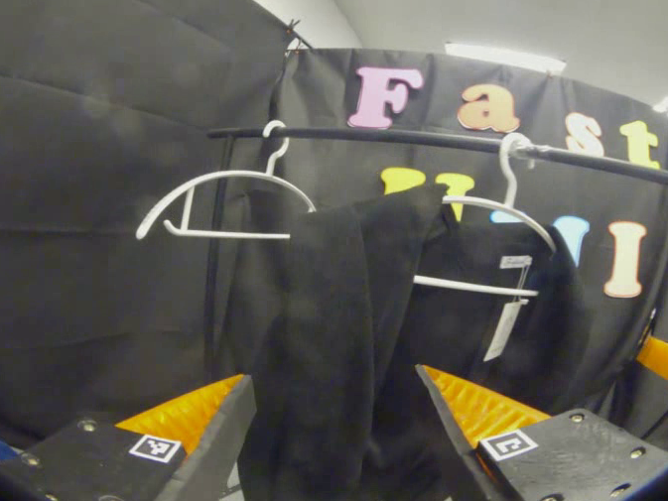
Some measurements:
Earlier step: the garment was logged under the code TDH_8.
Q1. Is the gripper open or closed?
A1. The gripper is open, with a gap between its two fingers.

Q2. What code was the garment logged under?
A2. The garment was logged under TDH_8.

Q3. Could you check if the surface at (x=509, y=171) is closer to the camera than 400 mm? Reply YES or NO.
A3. YES.

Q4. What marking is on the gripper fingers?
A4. Each has a square black-and-white fiducial-style marker.

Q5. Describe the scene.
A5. Two white hangers hang on a dark rail in front of black fabric, with dark clothing draped on them. Colourful cut-out letters decorate the fabric behind. Two gripper fingers with orange inner parts reach in from the bottom of the view.

